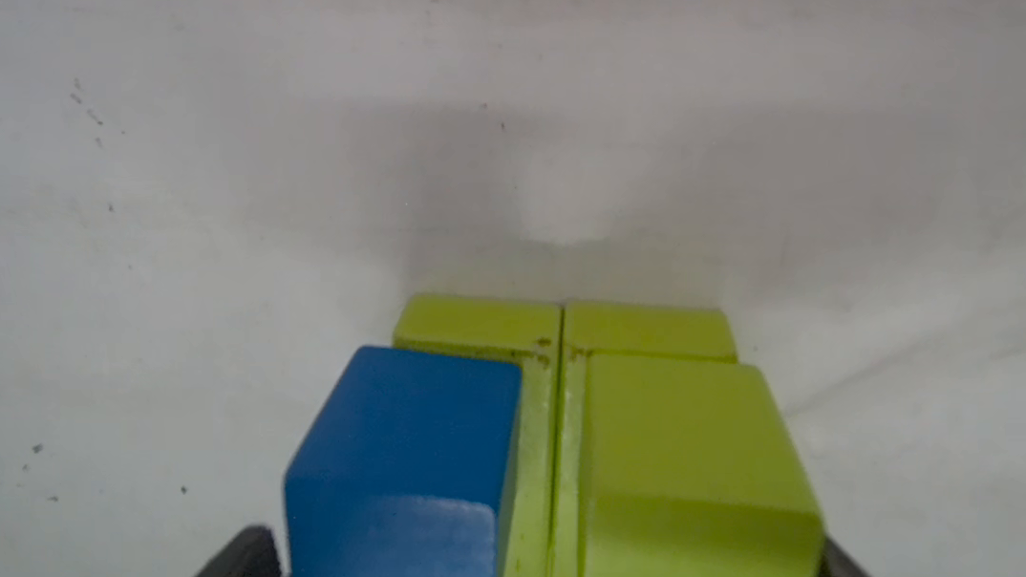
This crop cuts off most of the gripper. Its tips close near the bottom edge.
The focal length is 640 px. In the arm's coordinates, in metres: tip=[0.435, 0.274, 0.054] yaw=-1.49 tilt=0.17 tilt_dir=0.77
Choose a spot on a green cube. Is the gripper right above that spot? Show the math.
Green cube: pixel (622, 330)
Spot straight below the gripper: (535, 462)
Offset right in the image ≈ 0.015 m
Offset up in the image ≈ 0.021 m
Image right, in the arm's axes = (cos(yaw), sin(yaw)) = (cos(-1.49), sin(-1.49)) = (0.081, -0.997)
Image up, in the arm's axes = (-sin(yaw), cos(yaw)) = (0.997, 0.081)
Move = offset right × image right + offset up × image up = 0.015 × (0.081, -0.997) + 0.021 × (0.997, 0.081) = (0.022, -0.013) m
New position = tip + move = (0.435, 0.274) + (0.022, -0.013) = (0.457, 0.261) m
Length of the move = √(0.022² + (-0.013)²) = 0.026 m
Lined up (within 0.02 m)? 0.026 ≥ 0.02, so no
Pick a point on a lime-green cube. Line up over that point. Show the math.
Lime-green cube: pixel (698, 504)
Spot straight below the gripper: (535, 462)
Offset right in the image ≈ 0.024 m
Offset up in the image ≈ 0.018 m (measured parallel to the ground, though from here the point appears below the landing spot)
Image right, in the arm's axes = (cos(yaw), sin(yaw)) = (cos(-1.49), sin(-1.49)) = (0.081, -0.997)
Image up, in the arm's axes = (-sin(yaw), cos(yaw)) = (0.997, 0.081)
Move = offset right × image right + offset up × image up = 0.024 × (0.081, -0.997) + 0.018 × (0.997, 0.081) = (0.020, -0.022) m
New position = tip + move = (0.435, 0.274) + (0.020, -0.022) = (0.455, 0.252) m
Length of the move = √(0.020² + (-0.022)²) = 0.030 m
Already lined up (within 0.02 m)? 0.030 ≥ 0.02, so no
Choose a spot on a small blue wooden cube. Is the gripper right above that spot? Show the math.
Small blue wooden cube: pixel (399, 473)
Spot straight below the gripper: (535, 462)
Offset right in the image ≈ -0.016 m
Offset up in the image ≈ 0.018 m
Image right, in the arm's axes = (cos(yaw), sin(yaw)) = (cos(-1.49), sin(-1.49)) = (0.081, -0.997)
Image up, in the arm's axes = (-sin(yaw), cos(yaw)) = (0.997, 0.081)
Move = offset right × image right + offset up × image up = -0.016 × (0.081, -0.997) + 0.018 × (0.997, 0.081) = (0.017, 0.017) m
New position = tip + move = (0.435, 0.274) + (0.017, 0.017) = (0.452, 0.291) m
Length of the move = √(0.017² + 0.017²) = 0.024 m
Lined up (within 0.02 m)? 0.024 ≥ 0.02, so no
